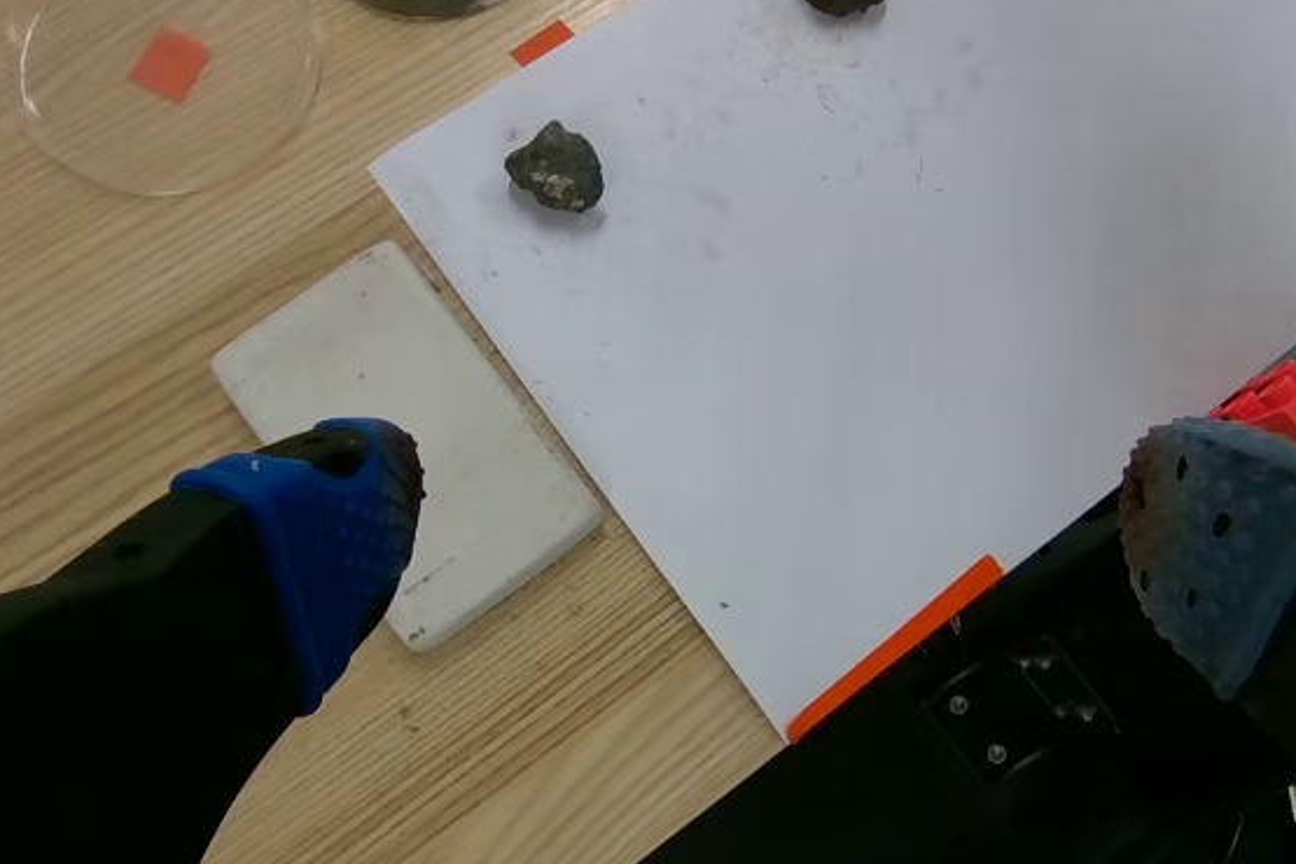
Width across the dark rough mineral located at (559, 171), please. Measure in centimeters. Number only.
2.4
